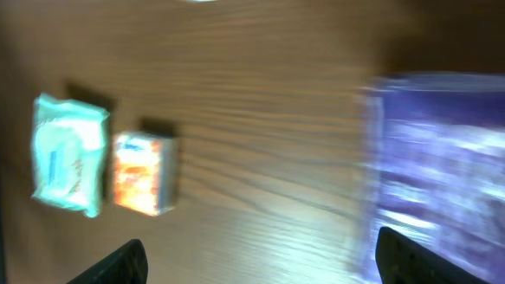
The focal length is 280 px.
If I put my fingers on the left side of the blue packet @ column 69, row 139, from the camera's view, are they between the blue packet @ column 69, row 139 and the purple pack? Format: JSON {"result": "no"}
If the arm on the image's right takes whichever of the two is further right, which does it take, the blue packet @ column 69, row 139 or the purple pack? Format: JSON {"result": "the purple pack"}
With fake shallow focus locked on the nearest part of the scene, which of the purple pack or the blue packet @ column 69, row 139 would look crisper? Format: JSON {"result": "the purple pack"}
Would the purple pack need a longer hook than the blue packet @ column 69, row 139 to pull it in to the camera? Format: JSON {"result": "no"}
